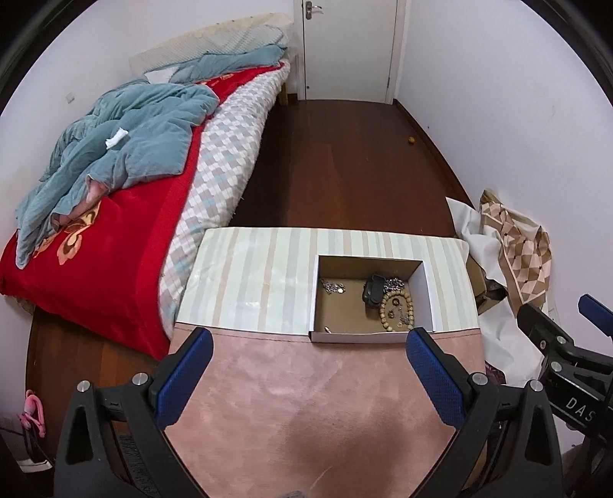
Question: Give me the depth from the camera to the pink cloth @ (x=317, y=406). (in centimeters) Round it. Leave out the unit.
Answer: 30

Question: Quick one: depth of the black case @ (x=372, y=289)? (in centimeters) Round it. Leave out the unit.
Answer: 34

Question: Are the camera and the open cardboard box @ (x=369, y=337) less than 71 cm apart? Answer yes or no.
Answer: yes

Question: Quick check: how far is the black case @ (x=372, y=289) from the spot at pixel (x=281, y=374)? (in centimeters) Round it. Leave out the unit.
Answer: 19

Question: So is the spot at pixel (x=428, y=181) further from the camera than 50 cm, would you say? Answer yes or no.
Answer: yes

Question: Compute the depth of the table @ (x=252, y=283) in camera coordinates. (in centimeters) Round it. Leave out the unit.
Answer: 41

